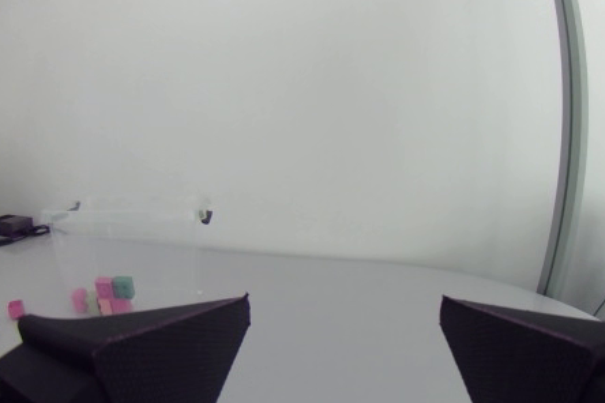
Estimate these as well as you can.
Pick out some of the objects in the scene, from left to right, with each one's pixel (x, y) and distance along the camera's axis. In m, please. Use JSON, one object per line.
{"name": "green cube", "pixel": [91, 298], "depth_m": 0.354}
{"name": "pink cube", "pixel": [104, 285], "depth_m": 0.359}
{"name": "pink cube", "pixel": [119, 307], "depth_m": 0.378}
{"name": "green cube", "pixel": [123, 286], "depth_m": 0.373}
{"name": "clear plastic container", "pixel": [158, 247], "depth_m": 0.378}

